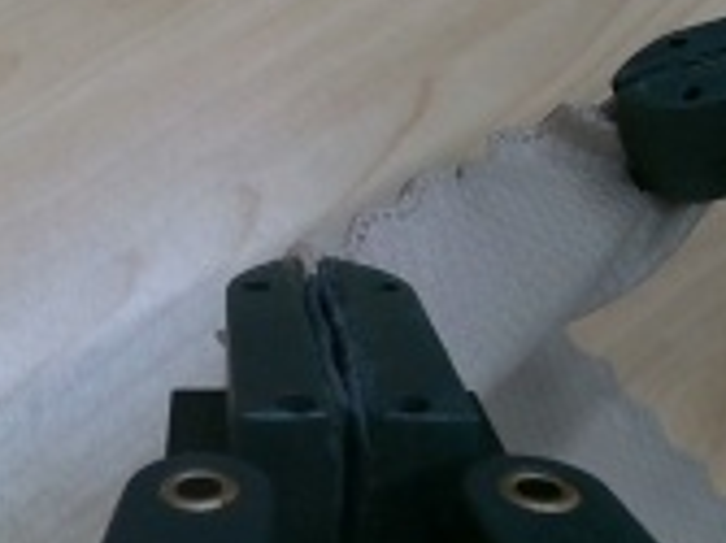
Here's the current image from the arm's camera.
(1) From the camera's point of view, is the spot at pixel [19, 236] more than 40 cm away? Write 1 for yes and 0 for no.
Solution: 0
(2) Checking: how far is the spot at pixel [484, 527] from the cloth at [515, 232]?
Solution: 9.3 cm
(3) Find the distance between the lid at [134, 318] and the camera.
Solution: I can't find the lid in this picture.
